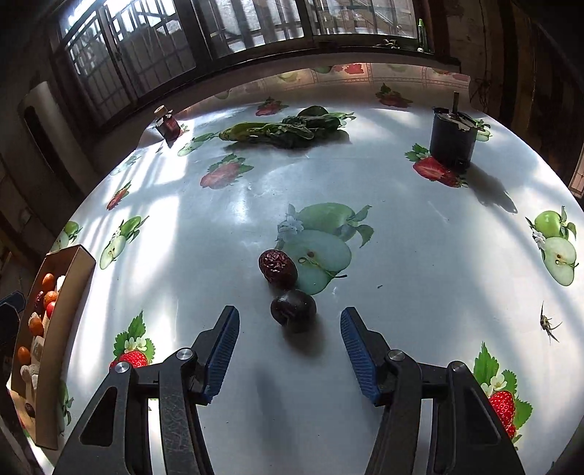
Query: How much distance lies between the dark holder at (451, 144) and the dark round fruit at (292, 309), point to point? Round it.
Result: About 24 cm.
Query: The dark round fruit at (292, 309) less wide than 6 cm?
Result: Yes.
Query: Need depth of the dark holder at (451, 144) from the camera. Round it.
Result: About 18 cm.
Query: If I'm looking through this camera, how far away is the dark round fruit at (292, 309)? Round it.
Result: About 12 cm.
